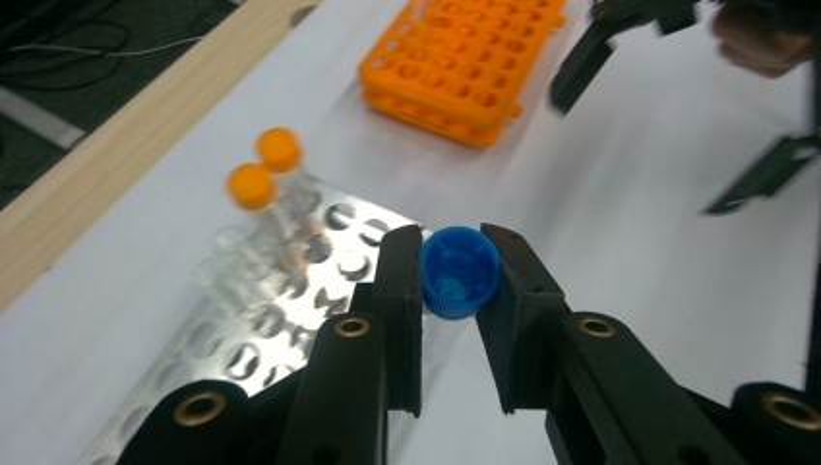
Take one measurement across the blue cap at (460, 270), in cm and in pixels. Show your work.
True size ~ 1.9 cm
Opposite edges: (460, 227), (460, 318)
Apparent size = 318 - 227 = 91 px
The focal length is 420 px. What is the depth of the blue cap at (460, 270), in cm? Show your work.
Depth = focal length * true size / apparent size = 420 * 1.9 / 91 = 8.8 cm
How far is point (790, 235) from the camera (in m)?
0.328
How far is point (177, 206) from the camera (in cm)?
33.3
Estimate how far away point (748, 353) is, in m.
0.286
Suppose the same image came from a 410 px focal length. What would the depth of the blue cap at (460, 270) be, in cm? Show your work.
Depth = focal length * true size / apparent size = 410 * 1.9 / 91 = 8.6 cm
